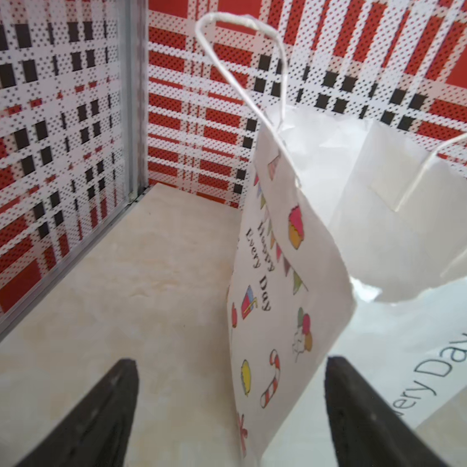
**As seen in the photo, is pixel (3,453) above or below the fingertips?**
below

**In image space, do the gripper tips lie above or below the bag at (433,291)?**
below

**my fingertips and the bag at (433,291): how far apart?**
8.6 centimeters

